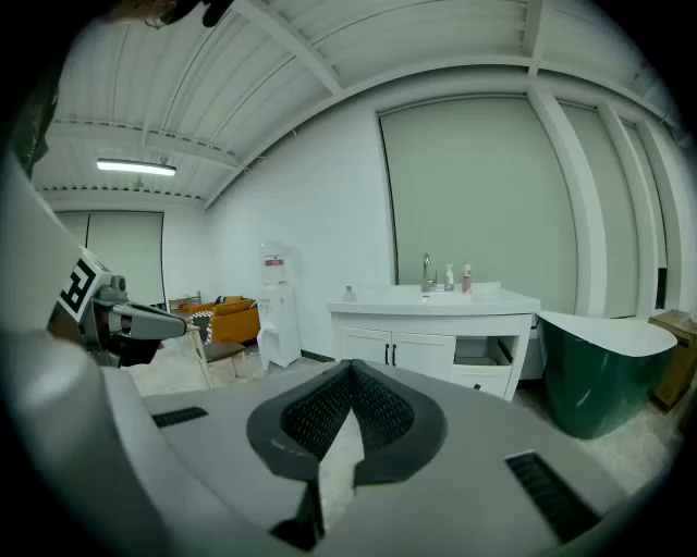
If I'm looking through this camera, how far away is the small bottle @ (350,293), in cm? 92cm
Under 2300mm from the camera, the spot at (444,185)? yes
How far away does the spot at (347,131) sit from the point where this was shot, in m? 1.32m
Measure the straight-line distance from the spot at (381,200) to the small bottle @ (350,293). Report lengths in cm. 80cm
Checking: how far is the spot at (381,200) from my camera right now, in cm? 123cm
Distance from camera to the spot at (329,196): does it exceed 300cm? no
